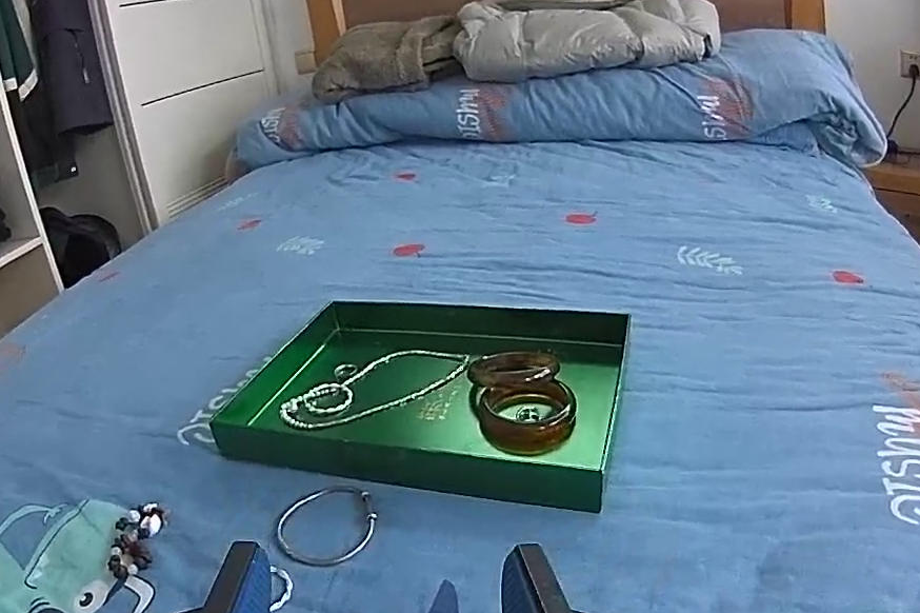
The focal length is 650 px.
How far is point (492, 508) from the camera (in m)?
0.42
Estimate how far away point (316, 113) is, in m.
1.52
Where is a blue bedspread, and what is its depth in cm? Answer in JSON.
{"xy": [846, 505], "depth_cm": 34.8}
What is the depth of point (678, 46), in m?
1.18
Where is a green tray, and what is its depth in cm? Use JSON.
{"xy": [384, 448], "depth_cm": 43.9}
